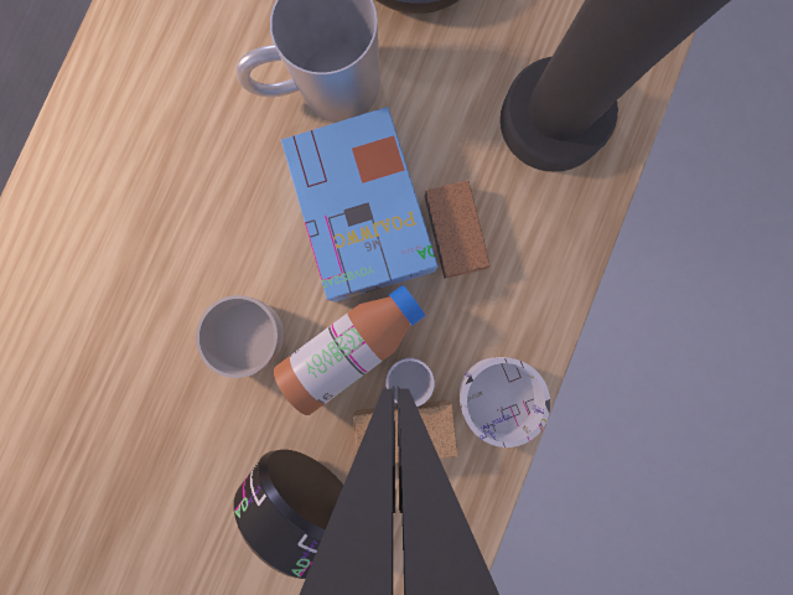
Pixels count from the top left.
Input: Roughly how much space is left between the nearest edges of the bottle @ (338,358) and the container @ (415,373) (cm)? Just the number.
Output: 0.7
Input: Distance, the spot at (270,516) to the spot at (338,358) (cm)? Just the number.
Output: 10.3
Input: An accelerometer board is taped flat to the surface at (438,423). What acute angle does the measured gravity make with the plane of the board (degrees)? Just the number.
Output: 90
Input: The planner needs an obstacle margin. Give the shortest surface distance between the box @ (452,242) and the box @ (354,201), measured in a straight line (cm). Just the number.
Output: 0.6
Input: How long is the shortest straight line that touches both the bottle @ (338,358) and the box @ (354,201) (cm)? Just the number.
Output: 0.5
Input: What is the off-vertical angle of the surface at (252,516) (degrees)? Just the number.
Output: 58
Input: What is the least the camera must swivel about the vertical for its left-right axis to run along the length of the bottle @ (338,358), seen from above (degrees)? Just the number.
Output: 37
